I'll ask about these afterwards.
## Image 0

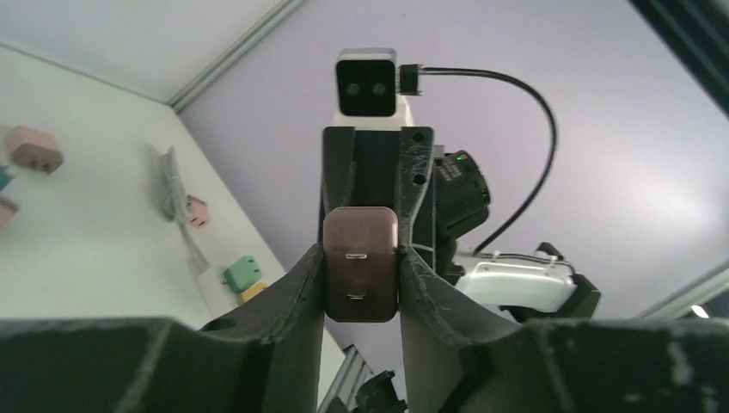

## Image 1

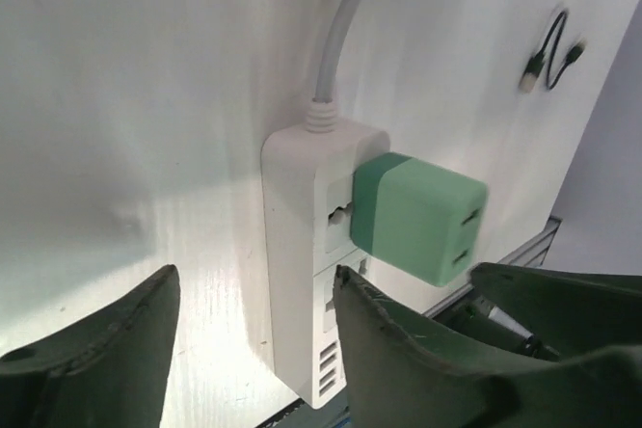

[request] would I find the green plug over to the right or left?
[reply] right
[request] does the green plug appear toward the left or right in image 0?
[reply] left
